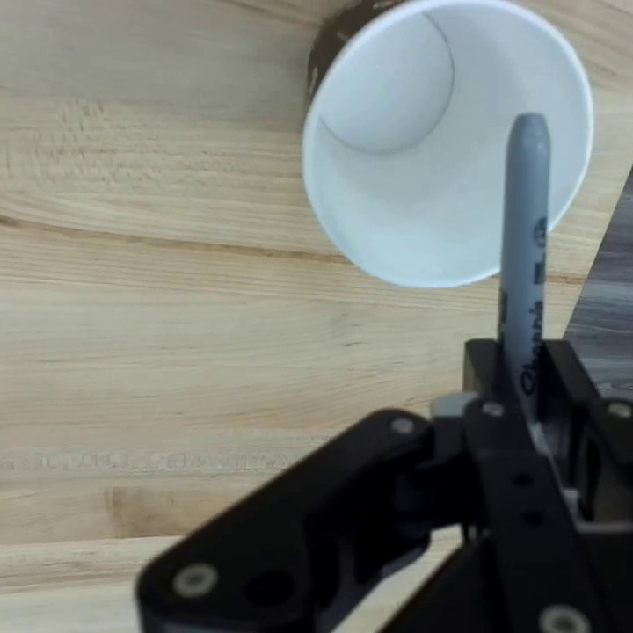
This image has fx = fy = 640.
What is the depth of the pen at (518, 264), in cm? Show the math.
Real span ≈ 1.0 cm
Opposite edges: (501, 264), (544, 266)
Span in pixels = √((544 − 501)² + (266 − 264)²) = 43 px
Distance = focal length × real span / span in pixels = 640 × 1.0 / 43 = 14.9 cm
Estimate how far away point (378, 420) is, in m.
0.121
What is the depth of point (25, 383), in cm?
31.3
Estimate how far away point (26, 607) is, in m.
0.392
